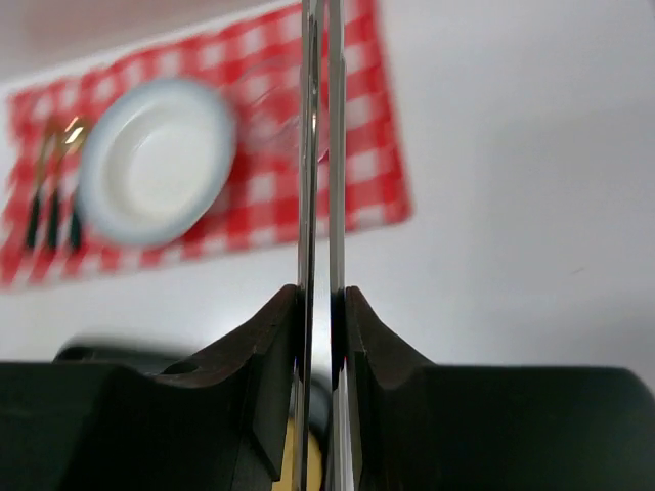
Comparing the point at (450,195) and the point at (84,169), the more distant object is the point at (84,169).
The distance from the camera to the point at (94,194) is 47.1 cm.
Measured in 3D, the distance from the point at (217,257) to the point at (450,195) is 25.7 cm.
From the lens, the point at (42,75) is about 59.6 cm away.
